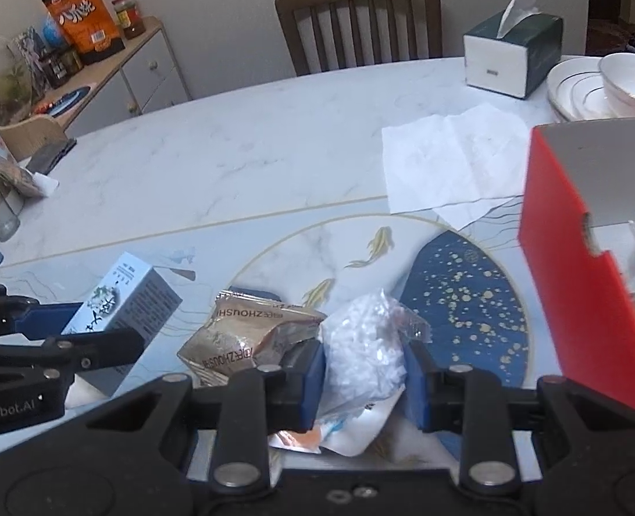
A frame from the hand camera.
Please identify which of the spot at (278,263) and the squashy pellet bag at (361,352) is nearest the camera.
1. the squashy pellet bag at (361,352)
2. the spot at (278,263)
1. the squashy pellet bag at (361,352)
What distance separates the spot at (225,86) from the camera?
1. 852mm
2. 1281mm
2. 1281mm
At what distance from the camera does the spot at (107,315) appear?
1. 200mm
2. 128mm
1. 200mm
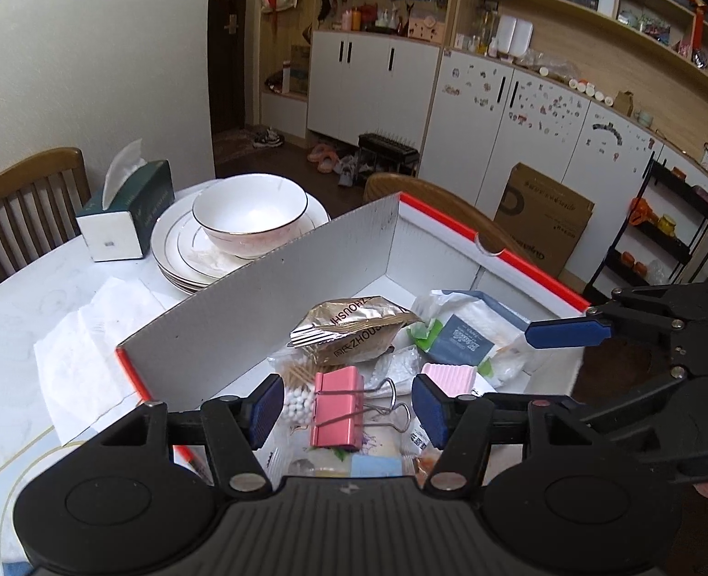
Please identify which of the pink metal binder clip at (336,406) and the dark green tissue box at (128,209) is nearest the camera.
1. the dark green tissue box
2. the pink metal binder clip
2. the pink metal binder clip
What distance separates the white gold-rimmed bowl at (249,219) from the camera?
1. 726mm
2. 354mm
2. 354mm
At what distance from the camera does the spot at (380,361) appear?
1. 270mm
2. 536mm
1. 270mm
